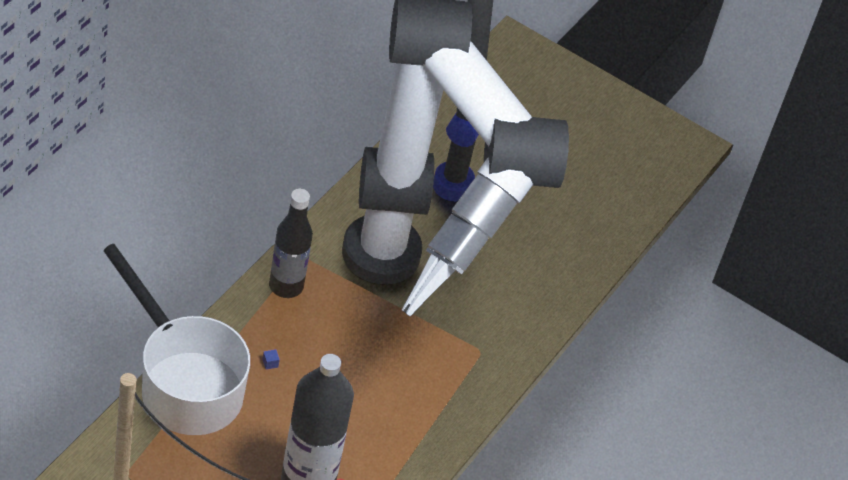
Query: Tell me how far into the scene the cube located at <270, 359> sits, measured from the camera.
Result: It's roughly 3.61 m from the lens.
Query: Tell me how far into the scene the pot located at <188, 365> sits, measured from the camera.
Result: It's roughly 3.60 m from the lens.
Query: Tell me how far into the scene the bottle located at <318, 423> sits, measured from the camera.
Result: It's roughly 3.31 m from the lens.
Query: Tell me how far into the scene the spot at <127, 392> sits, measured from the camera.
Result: It's roughly 3.16 m from the lens.
